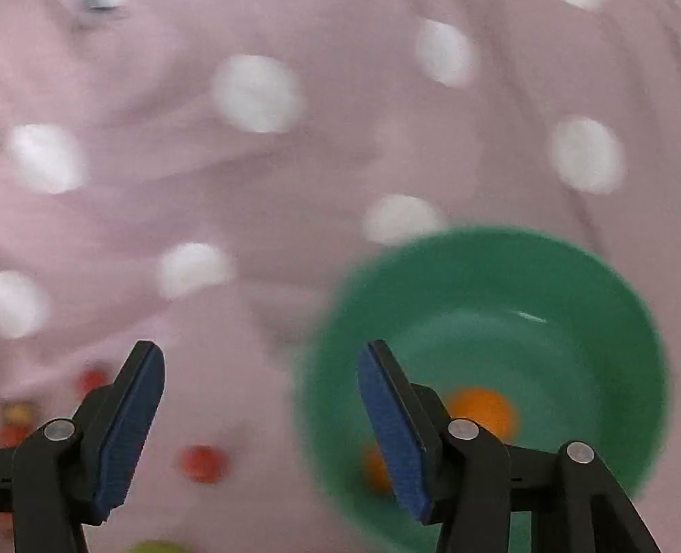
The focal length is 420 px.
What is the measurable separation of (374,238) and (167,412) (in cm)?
23.9

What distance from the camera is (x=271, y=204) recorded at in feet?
1.265

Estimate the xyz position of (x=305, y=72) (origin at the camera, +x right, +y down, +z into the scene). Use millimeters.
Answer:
(-25, -174, 330)

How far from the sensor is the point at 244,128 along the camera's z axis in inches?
13.29

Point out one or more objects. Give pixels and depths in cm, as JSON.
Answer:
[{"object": "green bowl", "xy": [608, 291], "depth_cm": 22.3}]

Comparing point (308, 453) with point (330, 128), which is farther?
point (330, 128)

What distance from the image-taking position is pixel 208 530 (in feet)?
0.769

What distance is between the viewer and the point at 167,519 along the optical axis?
0.241 meters

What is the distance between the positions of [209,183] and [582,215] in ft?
1.132

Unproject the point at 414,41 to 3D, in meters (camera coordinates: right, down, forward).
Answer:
(0.080, -0.221, 0.356)

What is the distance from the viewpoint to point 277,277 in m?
0.387

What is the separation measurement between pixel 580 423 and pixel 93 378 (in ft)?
1.242

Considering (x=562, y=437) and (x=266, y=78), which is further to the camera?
(x=266, y=78)

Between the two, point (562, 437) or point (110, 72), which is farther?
point (110, 72)

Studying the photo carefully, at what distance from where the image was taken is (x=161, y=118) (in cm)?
30.8

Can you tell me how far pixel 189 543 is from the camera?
22.9 centimetres

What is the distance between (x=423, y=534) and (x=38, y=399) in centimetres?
34.6

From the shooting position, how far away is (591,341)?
0.801 feet
